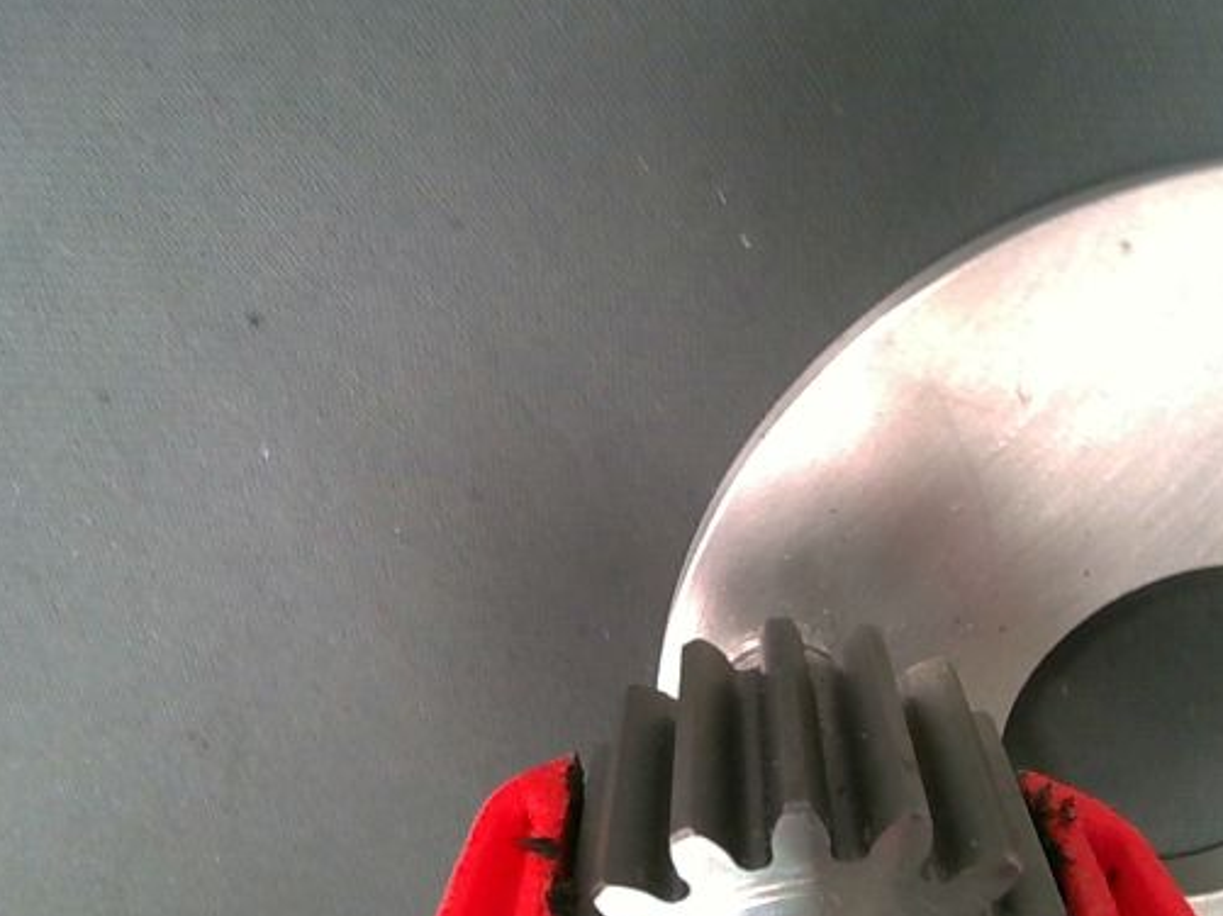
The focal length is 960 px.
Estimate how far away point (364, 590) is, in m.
0.12
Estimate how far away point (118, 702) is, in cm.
12.3
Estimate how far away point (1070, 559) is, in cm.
11.1
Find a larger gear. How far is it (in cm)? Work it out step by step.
Pixel: (819, 900)
Opposite edges: (580, 871), (1052, 884)
Size in pixels = √((1052 - 580)² + (884 - 871)²) = 472 px
Physical size ≈ 3.8 cm
Depth = focal length · physical size / size in pixels = 960 · 3.8 / 472 = 7.7 cm
